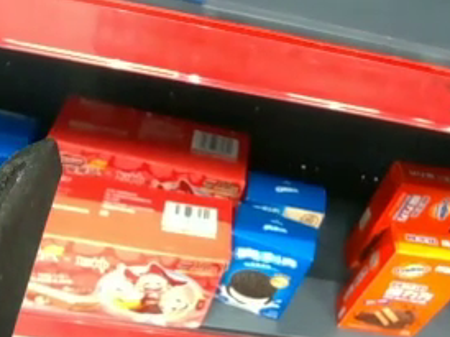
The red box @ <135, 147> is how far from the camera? 63.7 cm from the camera.
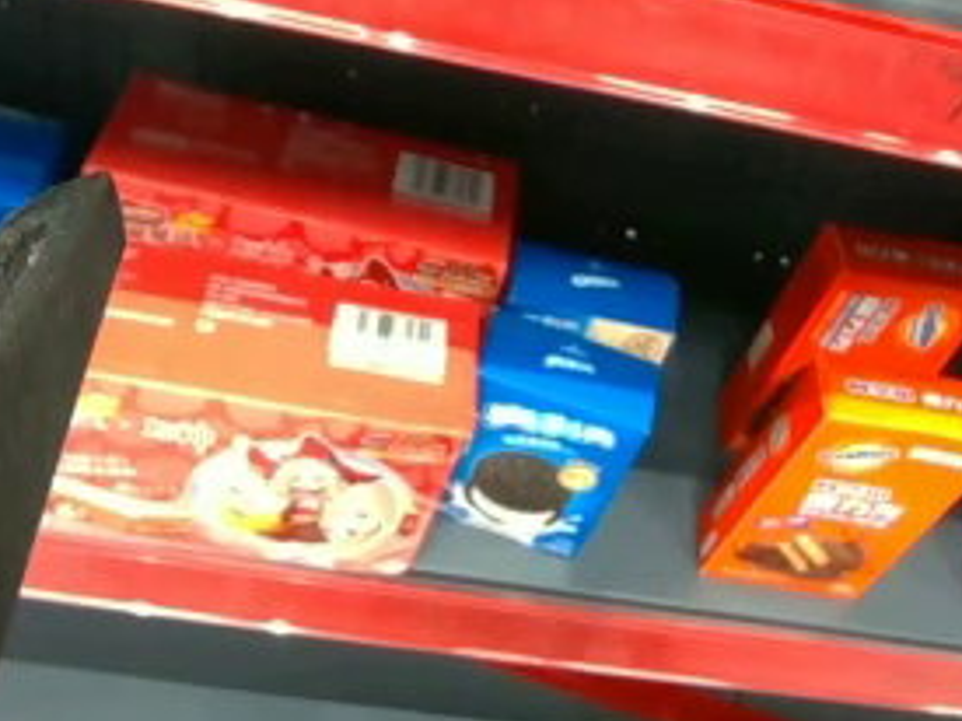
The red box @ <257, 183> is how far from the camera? 63.5 cm from the camera.
